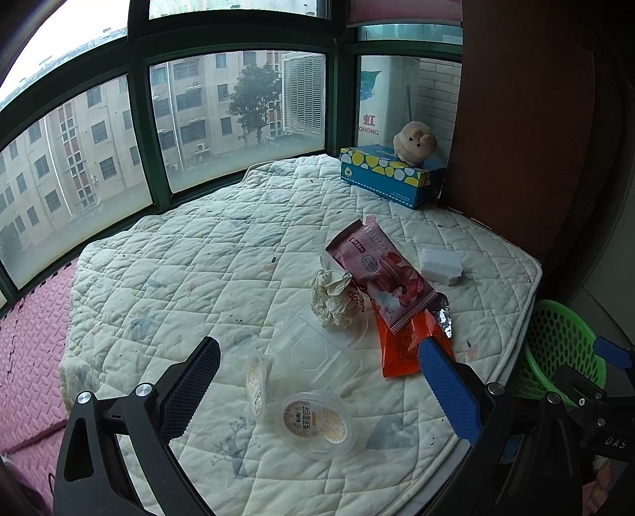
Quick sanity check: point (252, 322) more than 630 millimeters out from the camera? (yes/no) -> No.
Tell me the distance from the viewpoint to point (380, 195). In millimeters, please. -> Somewhere near 541 millimeters.
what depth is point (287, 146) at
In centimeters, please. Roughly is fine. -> It's 73 centimeters away.
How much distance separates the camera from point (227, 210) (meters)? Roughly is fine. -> Close to 0.51 meters.
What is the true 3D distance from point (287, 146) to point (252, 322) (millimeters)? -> Somewhere around 649 millimeters.
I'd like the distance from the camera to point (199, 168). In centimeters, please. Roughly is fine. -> Depth: 58 centimeters.
